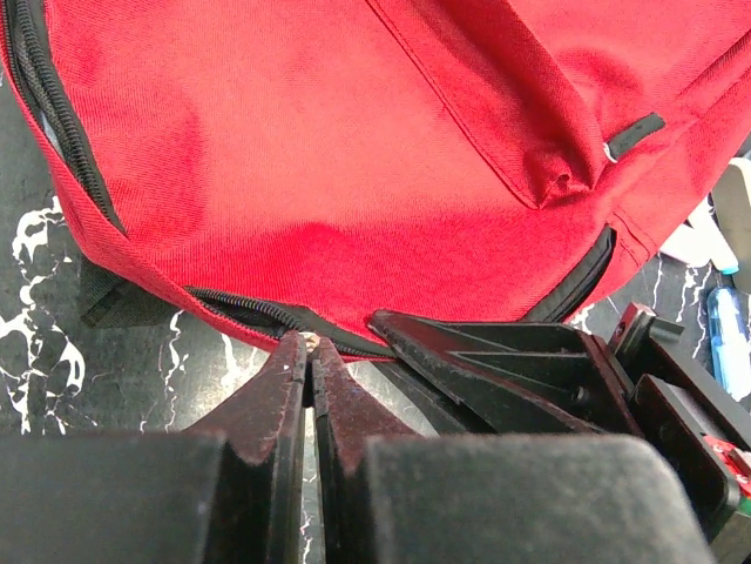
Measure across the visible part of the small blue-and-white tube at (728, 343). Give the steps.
Actual size ≈ 2.9 cm
Opposite edges: (711, 345), (748, 341)
Apparent size = √((748 − 711)² + (345 − 341)²) = 37 px
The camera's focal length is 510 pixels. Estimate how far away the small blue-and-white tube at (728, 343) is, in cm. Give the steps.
Distance from the camera = focal length × actual size ÷ apparent size = 510 × 2.9 ÷ 37 = 40.0 cm
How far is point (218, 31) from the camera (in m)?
0.24
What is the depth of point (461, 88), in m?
0.26
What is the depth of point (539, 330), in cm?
19.7
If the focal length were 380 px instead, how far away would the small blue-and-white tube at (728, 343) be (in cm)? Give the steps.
Distance from the camera = focal length × actual size ÷ apparent size = 380 × 2.9 ÷ 37 = 29.8 cm
